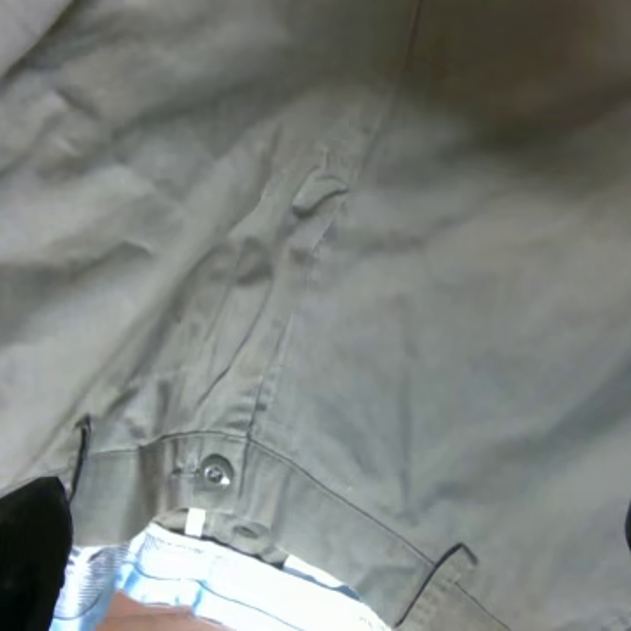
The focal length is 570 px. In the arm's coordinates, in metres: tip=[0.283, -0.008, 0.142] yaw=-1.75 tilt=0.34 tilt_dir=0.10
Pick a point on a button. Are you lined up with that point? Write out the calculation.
Button: at (214, 468)
Where the gripper would land: (380, 360)
Offset right in the picture ≈ -0.075 m
Offset up in the picture ≈ -0.053 m
Picture right, in the arm's axes = (cos(yaw), sin(yaw)) = (cos(-1.75), sin(-1.75)) = (-0.178, -0.984)
Picture up, in the arm's axes = (-sin(yaw), cos(yaw)) = (0.984, -0.178)
Move = offset right × picture right + offset up × picture up = -0.075 × (-0.178, -0.984) + (-0.053) × (0.984, -0.178) = (-0.039, 0.083) m
Target = tip + move = (0.283, -0.008) + (-0.039, 0.083) = (0.244, 0.075) m
Length of the move = √((-0.039)² + 0.083²) = 0.092 m
Lined up (within 0.02 m)? 0.092 ≥ 0.02, so no
